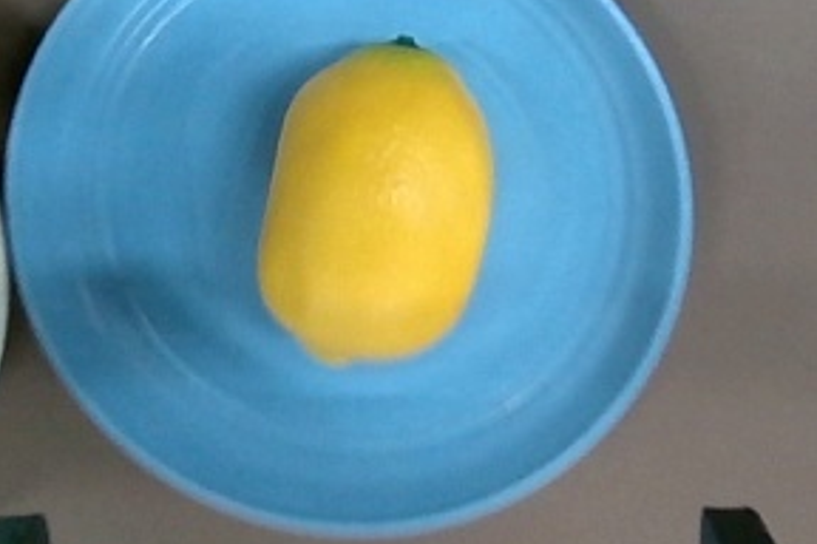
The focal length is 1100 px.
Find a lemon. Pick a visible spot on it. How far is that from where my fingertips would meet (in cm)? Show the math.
Where the fingertips would meet: pixel (377, 531), depth ≈ 16.4 cm
Lemon: pixel (375, 205), depth ≈ 28.0 cm
Forward = object depth − fingertip depth = 28.0 − 16.4 = 11.6 cm
Right of the fingertips ≈ -0.8 cm
Down from the fingertips ≈ -4.1 cm
Distance = √(forward² + right² + down²) = √(11.6² + (-0.8)² + (-4.1)²) = 12.3 cm
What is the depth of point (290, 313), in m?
0.290
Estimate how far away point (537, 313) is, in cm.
33.7
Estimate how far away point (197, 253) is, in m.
0.344
